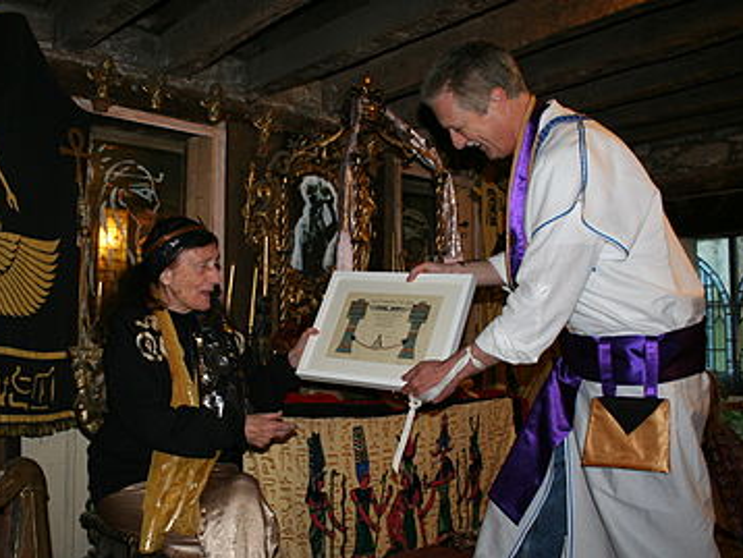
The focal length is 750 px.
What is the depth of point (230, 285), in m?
4.84
